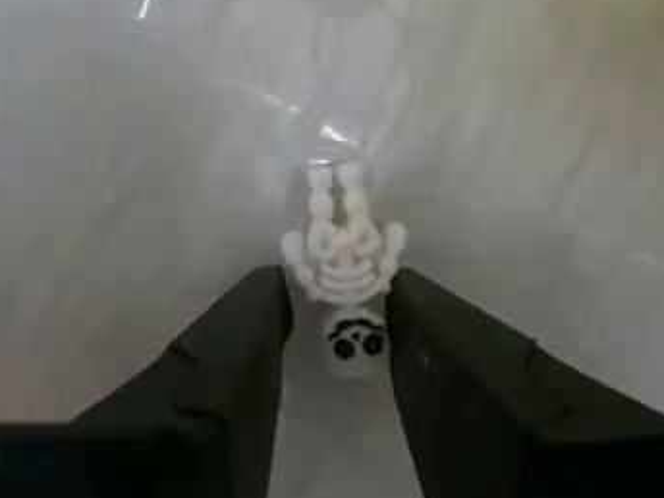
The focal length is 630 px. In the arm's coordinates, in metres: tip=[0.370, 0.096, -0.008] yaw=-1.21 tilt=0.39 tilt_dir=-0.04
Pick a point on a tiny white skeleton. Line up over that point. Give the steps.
Tiny white skeleton: pixel (342, 251)
Where the gripper would land: (333, 295)
Error right in the image ≈ -0.002 m
Error up in the image ≈ 0.009 m
Image right, in the arm's axes = (cos(yaw), sin(yaw)) = (cos(-1.21), sin(-1.21)) = (0.353, -0.936)
Image up, in the arm's axes = (-sin(yaw), cos(yaw)) = (0.936, 0.353)
Move = error right · image right + error up · image up = -0.002 · (0.353, -0.936) + 0.009 · (0.936, 0.353) = (0.008, 0.005) m
New position = tip + move = (0.370, 0.096) + (0.008, 0.005) = (0.378, 0.101) m
Length of the move = √(0.008² + 0.005²) = 0.009 m
Lined up to begin with (within 0.02 m)? 0.009 < 0.02, so yes
